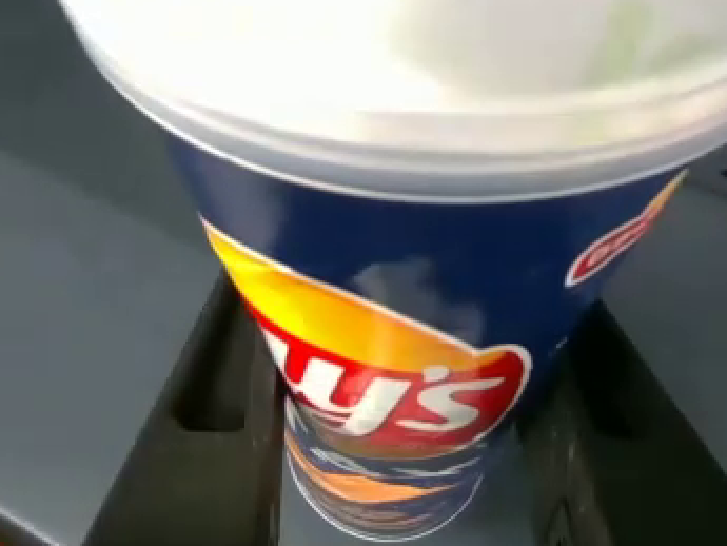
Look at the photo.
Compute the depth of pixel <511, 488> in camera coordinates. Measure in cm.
around 27.2 cm

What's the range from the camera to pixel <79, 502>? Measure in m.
around 0.257 m

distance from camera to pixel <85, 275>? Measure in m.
around 0.310 m

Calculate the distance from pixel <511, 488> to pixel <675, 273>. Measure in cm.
around 13.8 cm

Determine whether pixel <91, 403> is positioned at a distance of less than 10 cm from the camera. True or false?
false

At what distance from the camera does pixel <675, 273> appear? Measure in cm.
around 33.5 cm

